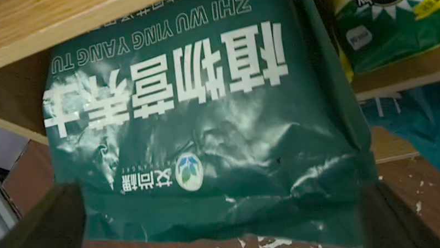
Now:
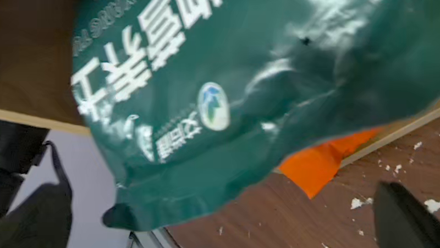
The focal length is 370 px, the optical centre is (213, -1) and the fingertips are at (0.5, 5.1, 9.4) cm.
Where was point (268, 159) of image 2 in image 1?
[222, 223]
